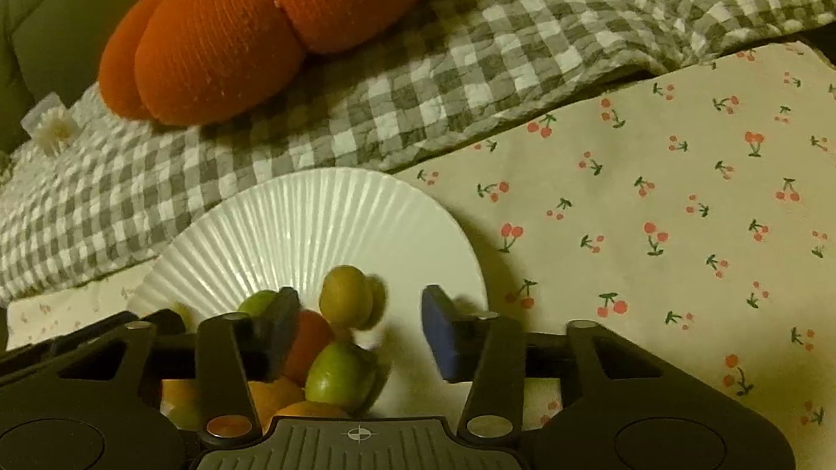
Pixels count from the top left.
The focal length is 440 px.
Taking min over x of the image's centre point and the white ribbed plate @ (292, 228), which would be picked, the object or the centre?
A. the centre B. the object
Answer: B.
If the photo were rotated 90 degrees clockwise, which would be further left: the green fruit @ (341, 376) or the yellow-green fruit @ (345, 295)?
A. the yellow-green fruit B. the green fruit
Answer: B.
If the white ribbed plate @ (292, 228) were pushed to the left in the image, would it end up nearer the photo's centre?
A. no B. yes
Answer: A.
